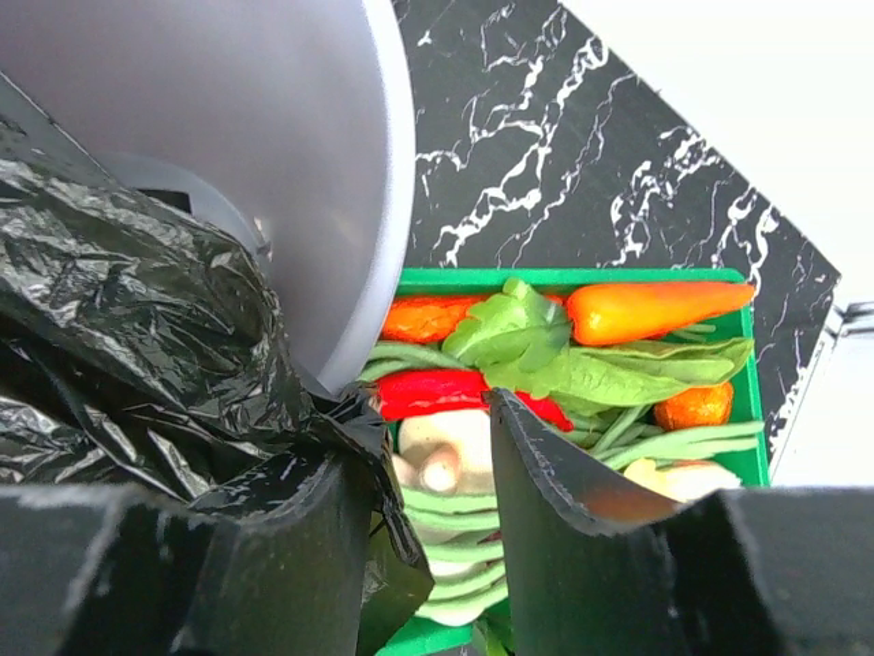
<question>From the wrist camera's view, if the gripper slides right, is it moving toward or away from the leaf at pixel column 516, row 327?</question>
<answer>toward</answer>
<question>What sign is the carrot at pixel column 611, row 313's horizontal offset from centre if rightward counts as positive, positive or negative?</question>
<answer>positive</answer>
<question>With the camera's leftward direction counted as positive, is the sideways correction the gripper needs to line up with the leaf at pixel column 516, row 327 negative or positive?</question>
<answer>negative</answer>
